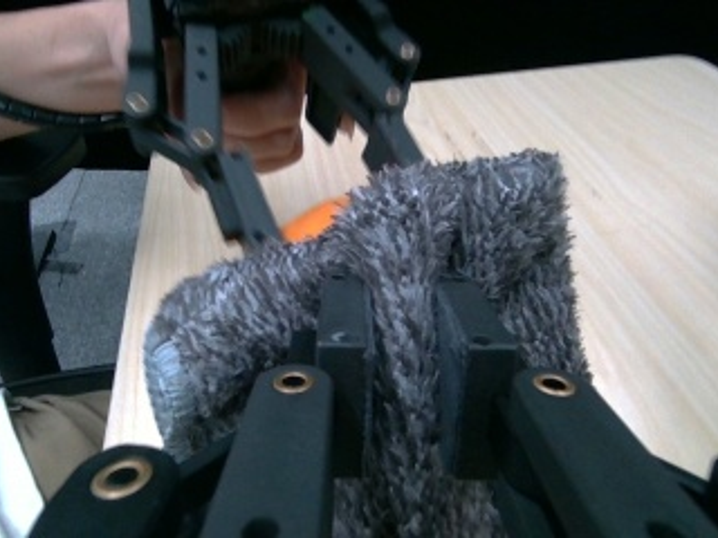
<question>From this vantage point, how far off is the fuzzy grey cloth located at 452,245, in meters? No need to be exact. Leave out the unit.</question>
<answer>0.10</answer>
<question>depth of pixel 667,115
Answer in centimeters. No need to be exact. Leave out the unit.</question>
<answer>47</answer>
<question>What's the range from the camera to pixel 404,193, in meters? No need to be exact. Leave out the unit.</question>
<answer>0.10</answer>
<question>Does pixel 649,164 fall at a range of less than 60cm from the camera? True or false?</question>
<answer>true</answer>
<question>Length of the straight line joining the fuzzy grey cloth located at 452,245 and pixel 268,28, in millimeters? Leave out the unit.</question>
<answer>125</answer>
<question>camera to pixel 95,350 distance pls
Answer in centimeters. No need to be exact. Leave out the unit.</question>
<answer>107</answer>
